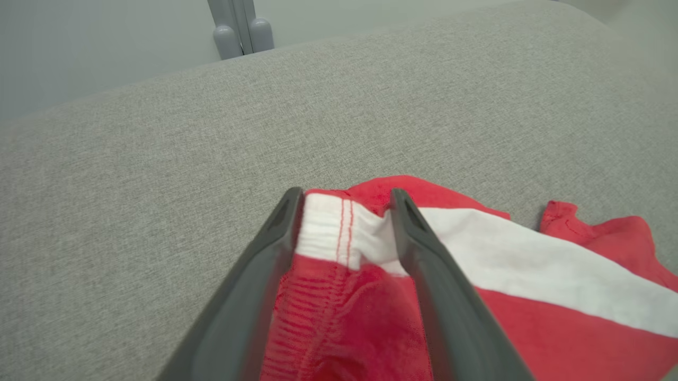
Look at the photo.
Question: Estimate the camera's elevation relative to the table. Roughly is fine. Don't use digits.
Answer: Fifteen centimetres.

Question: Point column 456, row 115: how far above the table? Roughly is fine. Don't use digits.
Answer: Zero centimetres.

